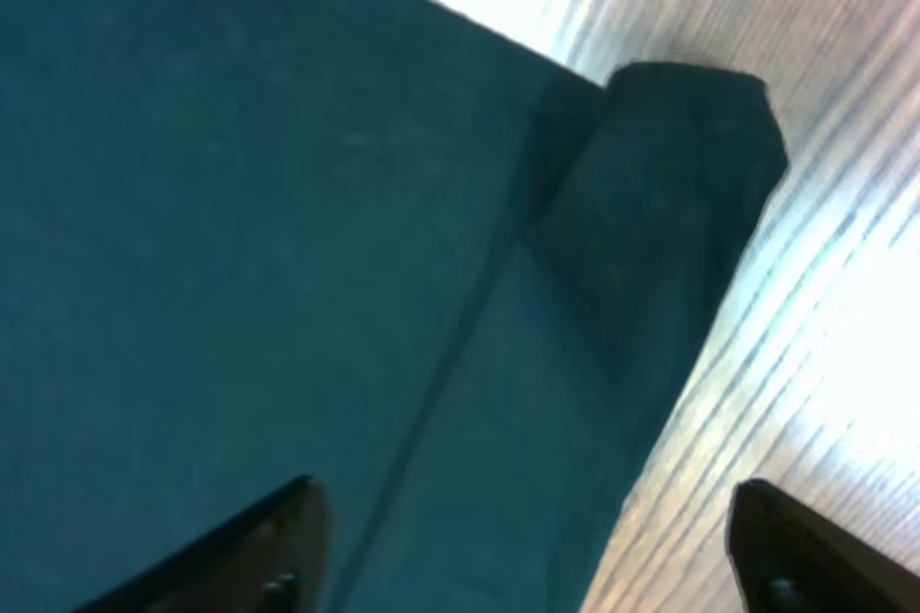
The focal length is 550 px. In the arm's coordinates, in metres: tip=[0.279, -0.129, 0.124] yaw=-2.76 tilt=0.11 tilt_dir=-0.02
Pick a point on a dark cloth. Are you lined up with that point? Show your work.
Dark cloth: pixel (365, 244)
Spot straight below the gripper: (566, 267)
Offset right in the picture ≈ -0.081 m
Offset up in the picture ≈ 0.007 m
Picture right, in the arm's axes = (cos(yaw), sin(yaw)) = (cos(-2.76), sin(-2.76)) = (-0.928, -0.372)
Picture up, in the arm's axes = (-sin(yaw), cos(yaw)) = (0.372, -0.928)
Move = offset right * picture right + offset up * picture up = -0.081 * (-0.928, -0.372) + 0.007 * (0.372, -0.928) = (0.078, 0.024) m
New position = tip + move = (0.279, -0.129) + (0.078, 0.024) = (0.357, -0.105) m
Length of the move = sqrt(0.078^2 + 0.024^2) = 0.082 m
Lined up (within 0.02 m)? 0.082 >= 0.02, so no
